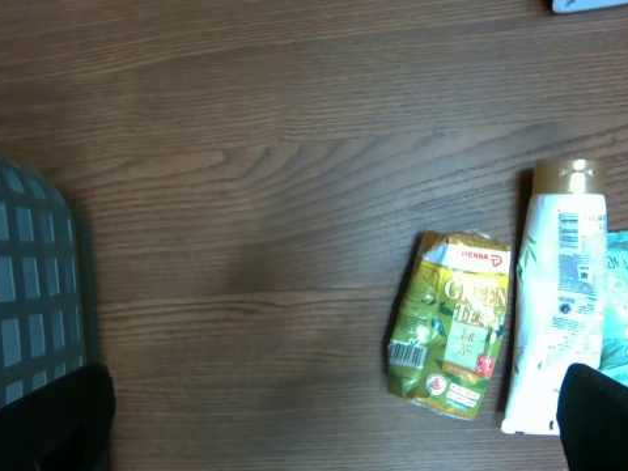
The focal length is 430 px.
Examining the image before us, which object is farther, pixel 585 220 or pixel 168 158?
pixel 168 158

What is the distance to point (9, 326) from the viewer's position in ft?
0.814

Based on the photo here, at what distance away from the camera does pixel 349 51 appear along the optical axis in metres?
0.364

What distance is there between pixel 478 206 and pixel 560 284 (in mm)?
87

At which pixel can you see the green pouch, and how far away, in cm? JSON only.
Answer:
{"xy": [452, 325], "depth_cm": 30.6}

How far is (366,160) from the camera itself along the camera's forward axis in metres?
0.357

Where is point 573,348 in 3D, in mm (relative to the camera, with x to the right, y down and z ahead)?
(189, 82, 301)

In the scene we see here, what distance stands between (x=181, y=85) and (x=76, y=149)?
109 millimetres

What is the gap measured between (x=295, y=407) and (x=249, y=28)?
32.7cm

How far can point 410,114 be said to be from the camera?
35.6 centimetres

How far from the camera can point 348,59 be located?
363mm

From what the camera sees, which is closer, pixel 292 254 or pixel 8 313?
pixel 8 313

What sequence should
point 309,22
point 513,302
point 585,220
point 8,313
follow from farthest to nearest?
point 309,22, point 513,302, point 585,220, point 8,313

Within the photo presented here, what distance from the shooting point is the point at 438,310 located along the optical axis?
309mm

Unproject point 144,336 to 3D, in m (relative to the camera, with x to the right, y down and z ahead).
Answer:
(-0.144, 0.086, 0.366)

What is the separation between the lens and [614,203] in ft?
1.104

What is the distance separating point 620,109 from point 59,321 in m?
0.462

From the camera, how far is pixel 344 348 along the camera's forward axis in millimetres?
350
